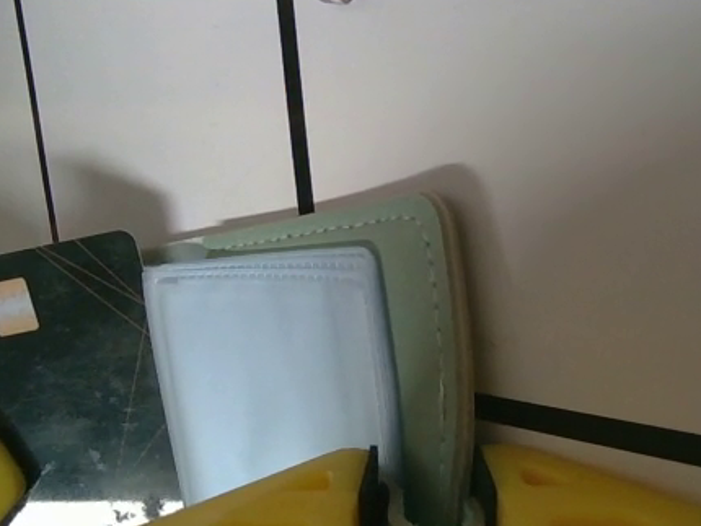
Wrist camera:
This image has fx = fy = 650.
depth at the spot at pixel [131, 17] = 135 mm.
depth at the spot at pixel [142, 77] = 136 mm.
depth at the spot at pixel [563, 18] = 72 mm.
